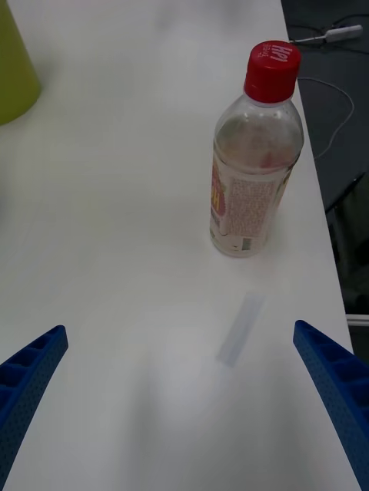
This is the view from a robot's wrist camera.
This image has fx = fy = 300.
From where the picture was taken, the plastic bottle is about 0.218 m away.
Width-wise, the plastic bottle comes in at 0.063 m.
